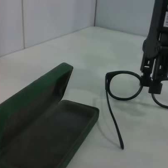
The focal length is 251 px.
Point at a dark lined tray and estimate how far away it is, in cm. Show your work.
Position in the image: (40, 140)
Edges: (18, 92), (66, 165)
Span in pixels = sqrt((66 - 18)^2 + (165 - 92)^2) = 87 px
True span: about 9.9 cm
Distance = focal length * true span / span in pixels = 251 * 9.9 / 87 = 28.6 cm
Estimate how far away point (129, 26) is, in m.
0.888
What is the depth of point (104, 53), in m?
0.675
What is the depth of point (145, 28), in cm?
86.7
